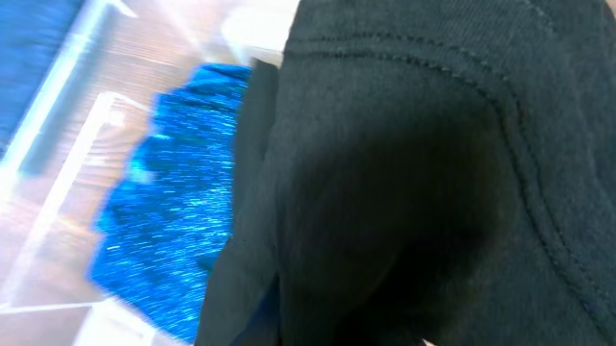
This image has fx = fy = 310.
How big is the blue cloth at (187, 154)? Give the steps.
Actual span ≈ 23.8 cm
Edges: (137, 308), (218, 64)
Span in pixels = sqrt((218 - 137)^2 + (308 - 64)^2) = 257 px
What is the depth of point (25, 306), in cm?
33.9
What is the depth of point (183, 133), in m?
0.275
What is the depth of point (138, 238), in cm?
25.9
